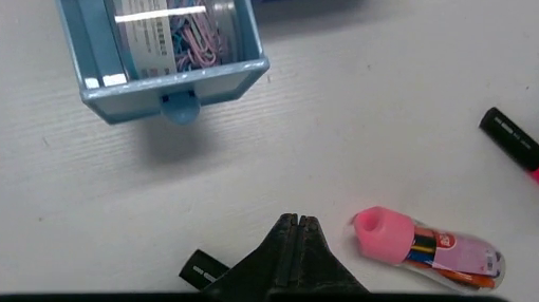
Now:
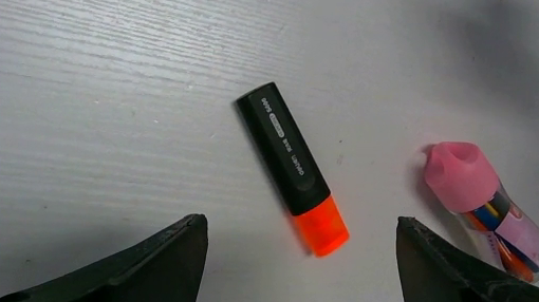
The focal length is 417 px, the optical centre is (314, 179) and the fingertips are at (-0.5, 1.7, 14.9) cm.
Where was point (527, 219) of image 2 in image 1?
[464, 239]
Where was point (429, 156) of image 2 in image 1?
[355, 228]
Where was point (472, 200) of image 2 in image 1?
[398, 254]
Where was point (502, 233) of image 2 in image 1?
[440, 265]
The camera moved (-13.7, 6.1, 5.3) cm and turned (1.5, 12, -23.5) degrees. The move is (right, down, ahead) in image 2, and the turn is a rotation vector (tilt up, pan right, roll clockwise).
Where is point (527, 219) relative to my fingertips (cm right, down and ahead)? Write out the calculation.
In image 1: (464, 239)
Lens distortion: small
With the camera's turn undone = (464, 239) rotated by (-1.5, -12, 23.5) degrees = (337, 283)
Disparity in x = 337 - 527 = -190 px
Pixels from centre = 337 - 314 = 23 px
Depth = (focal length × move right - pixels from centre × move ahead) / disparity = (417 × (-13.7) - 23 × 5.3) / (-190) = (-5712.9 - 121.9) / (-190) = -5834.8 / (-190) = 30.7 cm
Right of the camera ≈ 15.9 cm
Down from the camera ≈ 3.0 cm
From the fingertips = (right, down, depth) - fingertips = (15.9, 3.0, 30.7) - (-0.5, 1.7, 14.9) = (16.4, 1.3, 15.8) cm
Between the fingers? no
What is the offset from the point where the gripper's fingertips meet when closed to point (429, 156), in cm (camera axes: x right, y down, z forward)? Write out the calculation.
In image 1: (355, 228)
Lens distortion: small
With the camera's turn undone = (355, 228) rotated by (-1.5, -12, 23.5) degrees = (244, 234)
Disparity in x = 244 - 429 = -185 px
Pixels from centre = 244 - 314 = -70 px
Depth = (focal length × move right - pixels from centre × move ahead) / disparity = (417 × (-13.7) - (-70) × 5.3) / (-185) = (-5712.9 - (-371)) / (-185) = -5341.9 / (-185) = 28.9 cm
Right of the camera = (x - centre x) × depth / focal length = (429 - 314) × 28.9 / 417 = 8.0 cm
Down from the camera = (y - centre y) × depth / focal length = (156 - 179) × 28.9 / 417 = -1.6 cm
From the fingertips = (right, down, depth) - fingertips = (8.0, -1.6, 28.9) - (-0.5, 1.7, 14.9) = (8.5, -3.3, 14.0) cm
Between the fingers? no
